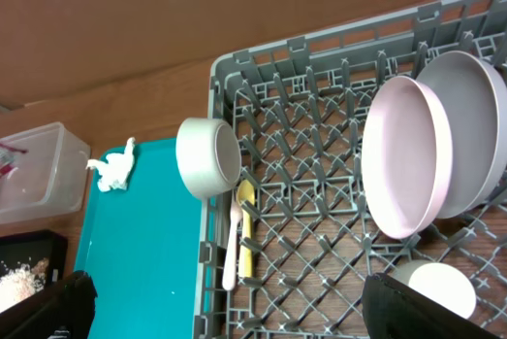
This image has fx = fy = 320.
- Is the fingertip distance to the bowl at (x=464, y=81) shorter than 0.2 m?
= No.
